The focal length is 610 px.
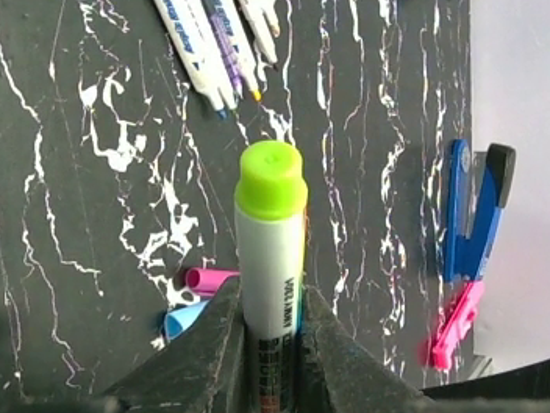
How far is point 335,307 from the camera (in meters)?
0.443

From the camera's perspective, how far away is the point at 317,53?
0.408 metres

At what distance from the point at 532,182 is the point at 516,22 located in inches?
7.22

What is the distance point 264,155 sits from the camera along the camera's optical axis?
95mm

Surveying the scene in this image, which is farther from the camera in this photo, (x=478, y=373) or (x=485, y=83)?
(x=478, y=373)

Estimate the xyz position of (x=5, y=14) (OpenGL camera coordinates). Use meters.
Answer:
(-0.098, 0.069, -0.223)

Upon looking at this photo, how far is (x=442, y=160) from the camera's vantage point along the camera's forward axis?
625mm

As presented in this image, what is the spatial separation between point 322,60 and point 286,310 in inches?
12.76

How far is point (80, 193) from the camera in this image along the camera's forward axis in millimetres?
253

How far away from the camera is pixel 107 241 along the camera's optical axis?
26.5cm

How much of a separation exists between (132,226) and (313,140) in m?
0.167

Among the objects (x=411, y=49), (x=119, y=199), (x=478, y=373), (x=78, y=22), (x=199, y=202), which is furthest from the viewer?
(x=478, y=373)

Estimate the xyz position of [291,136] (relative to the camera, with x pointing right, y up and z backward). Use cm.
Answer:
(1.0, 4.3, -38.5)

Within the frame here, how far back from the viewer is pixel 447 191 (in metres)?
0.643

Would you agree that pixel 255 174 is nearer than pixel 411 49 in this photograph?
Yes

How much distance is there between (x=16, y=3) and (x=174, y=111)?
9.0 cm

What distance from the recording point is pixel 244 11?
1.090ft

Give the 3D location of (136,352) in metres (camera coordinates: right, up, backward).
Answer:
(-0.064, -0.067, -0.282)

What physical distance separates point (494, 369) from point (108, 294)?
64.6 centimetres

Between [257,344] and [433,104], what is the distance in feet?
1.697

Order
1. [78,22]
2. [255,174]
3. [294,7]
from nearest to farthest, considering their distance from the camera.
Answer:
1. [255,174]
2. [78,22]
3. [294,7]

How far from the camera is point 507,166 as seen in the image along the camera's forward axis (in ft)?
2.032

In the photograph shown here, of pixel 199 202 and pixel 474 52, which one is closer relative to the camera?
pixel 199 202
